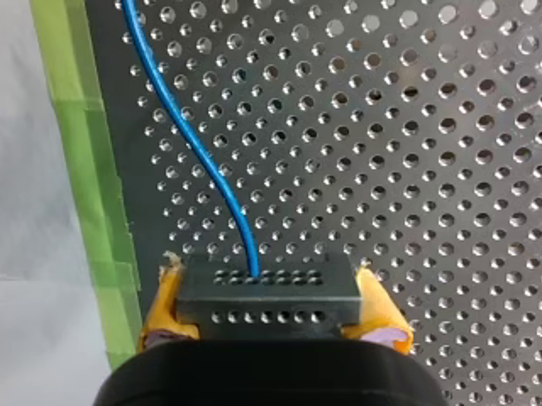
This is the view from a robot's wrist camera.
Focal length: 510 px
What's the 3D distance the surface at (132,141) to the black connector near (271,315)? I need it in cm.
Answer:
26.9
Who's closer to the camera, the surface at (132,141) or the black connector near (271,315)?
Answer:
black connector near (271,315)
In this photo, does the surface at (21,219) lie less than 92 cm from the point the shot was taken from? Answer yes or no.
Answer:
Yes
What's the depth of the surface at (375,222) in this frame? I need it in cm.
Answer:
33.6
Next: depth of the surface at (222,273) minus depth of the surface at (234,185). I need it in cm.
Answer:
-22.6
